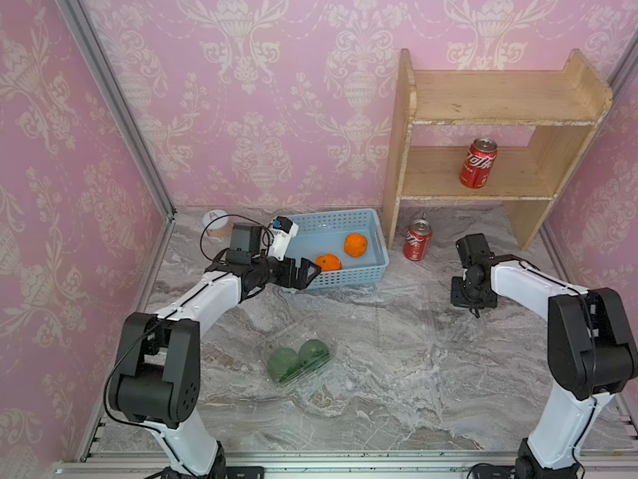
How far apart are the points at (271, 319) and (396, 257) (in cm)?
38.7
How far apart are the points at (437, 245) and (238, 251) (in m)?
0.621
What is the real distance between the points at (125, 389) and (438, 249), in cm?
86.8
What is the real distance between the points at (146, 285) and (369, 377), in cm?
67.8
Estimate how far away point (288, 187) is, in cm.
120.3
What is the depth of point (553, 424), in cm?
60.0
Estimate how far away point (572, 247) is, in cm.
113.1
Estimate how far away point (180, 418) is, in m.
0.486
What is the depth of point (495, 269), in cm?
70.4
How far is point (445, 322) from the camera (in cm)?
98.6
